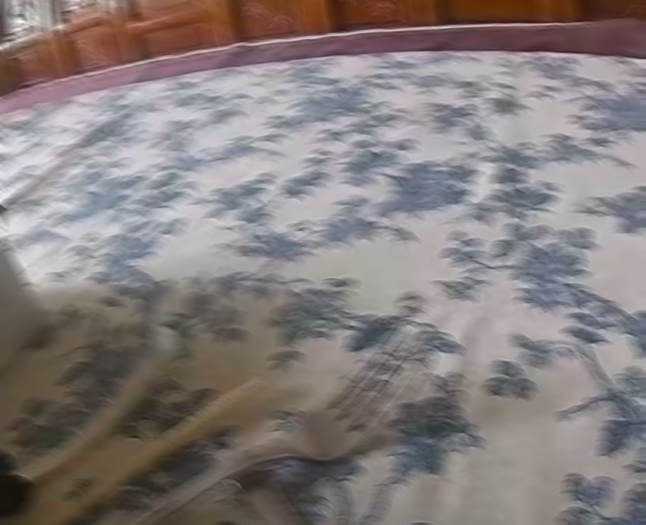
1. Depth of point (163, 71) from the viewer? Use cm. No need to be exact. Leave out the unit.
122
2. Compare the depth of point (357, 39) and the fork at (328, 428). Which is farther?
point (357, 39)
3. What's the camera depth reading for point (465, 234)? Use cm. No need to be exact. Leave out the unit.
31
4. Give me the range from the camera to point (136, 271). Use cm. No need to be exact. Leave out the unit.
34
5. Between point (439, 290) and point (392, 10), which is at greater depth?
point (392, 10)
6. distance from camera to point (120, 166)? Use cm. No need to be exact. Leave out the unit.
49
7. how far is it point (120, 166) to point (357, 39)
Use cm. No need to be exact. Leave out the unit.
74
